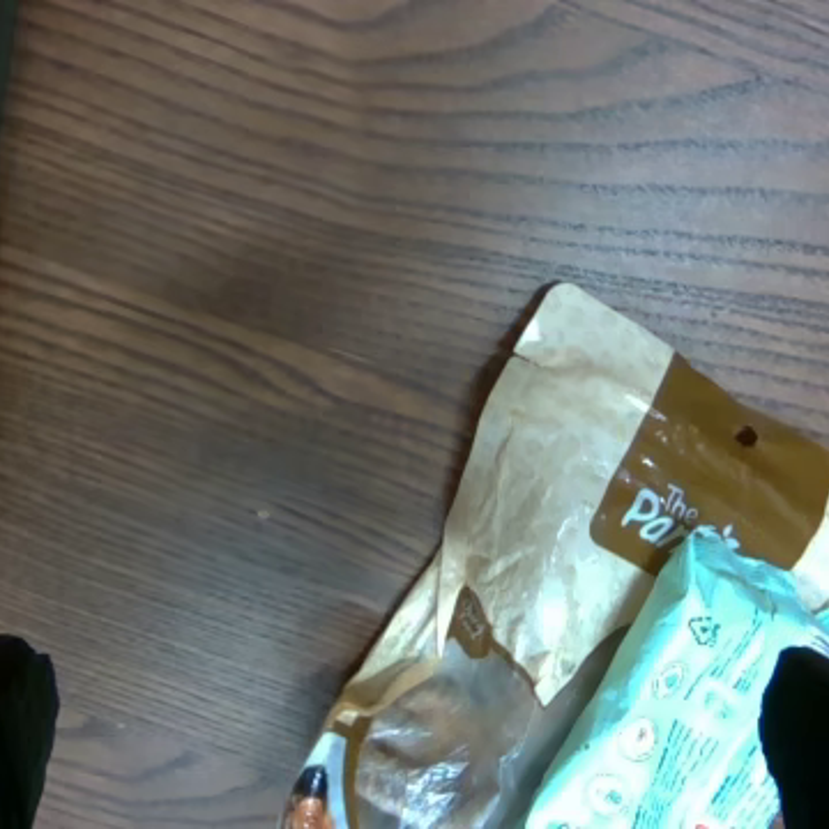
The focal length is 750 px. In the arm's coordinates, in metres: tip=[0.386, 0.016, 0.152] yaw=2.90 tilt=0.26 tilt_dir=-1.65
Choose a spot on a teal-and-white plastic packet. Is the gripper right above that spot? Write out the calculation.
Teal-and-white plastic packet: at (659, 761)
Where the gripper would land: (417, 426)
Error right in the picture: about 0.072 m
Error up in the picture: about -0.086 m
Picture right, in the arm's axes = (cos(yaw), sin(yaw)) = (cos(2.90), sin(2.90)) = (-0.971, 0.239)
Picture up, in the arm's axes = (-sin(yaw), cos(yaw)) = (-0.239, -0.971)
Move = error right * picture right + error up * picture up = 0.072 * (-0.971, 0.239) + (-0.086) * (-0.239, -0.971) = (-0.049, 0.101) m
Goal = tip + move = (0.386, 0.016) + (-0.049, 0.101) = (0.337, 0.117) m
Distance to move = sqrt((-0.049)^2 + 0.101^2) = 0.112 m
Lined up (within 0.02 m)? 0.112 >= 0.02, so no
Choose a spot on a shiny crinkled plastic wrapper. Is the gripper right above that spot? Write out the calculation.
Shiny crinkled plastic wrapper: at (622, 459)
Where the gripper would land: (417, 426)
Error right in the picture: about 0.060 m
Error up in the picture: about -0.003 m
Picture right, in the arm's axes = (cos(yaw), sin(yaw)) = (cos(2.90), sin(2.90)) = (-0.971, 0.239)
Picture up, in the arm's axes = (-sin(yaw), cos(yaw)) = (-0.239, -0.971)
Move = error right * picture right + error up * picture up = 0.060 * (-0.971, 0.239) + (-0.003) * (-0.239, -0.971) = (-0.058, 0.017) m
Goal = tip + move = (0.386, 0.016) + (-0.058, 0.017) = (0.328, 0.033) m
Distance to move = sqrt((-0.058)^2 + 0.017^2) = 0.060 m
Lined up (within 0.02 m)? 0.060 >= 0.02, so no
